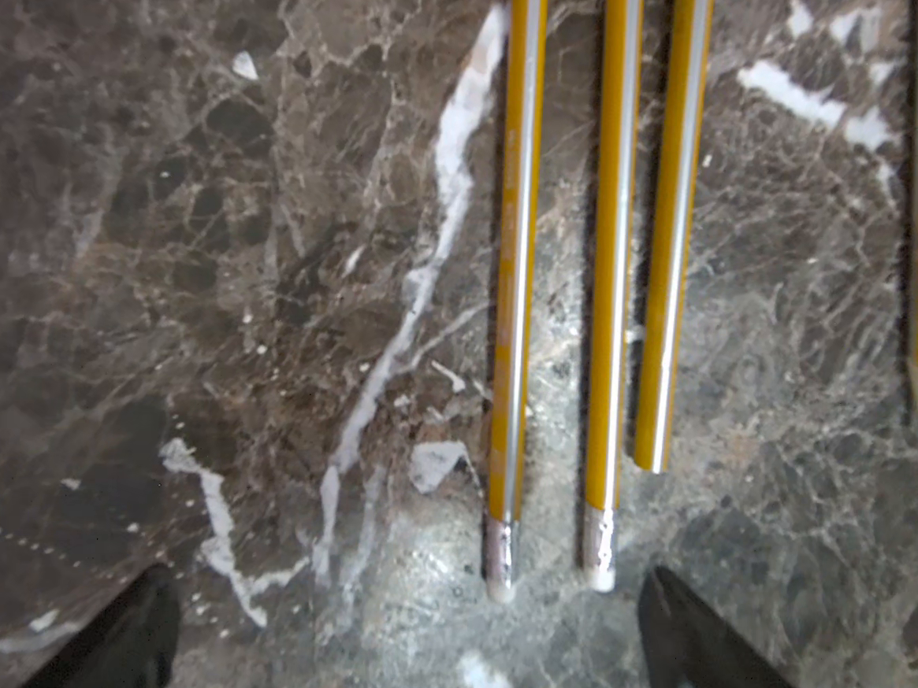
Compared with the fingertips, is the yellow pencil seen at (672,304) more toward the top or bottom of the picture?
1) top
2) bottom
1) top
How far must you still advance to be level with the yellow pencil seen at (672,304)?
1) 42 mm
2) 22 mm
1) 42 mm
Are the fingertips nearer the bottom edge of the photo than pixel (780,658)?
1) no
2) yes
1) no
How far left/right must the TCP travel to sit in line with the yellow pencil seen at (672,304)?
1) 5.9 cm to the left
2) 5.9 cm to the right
2) 5.9 cm to the right
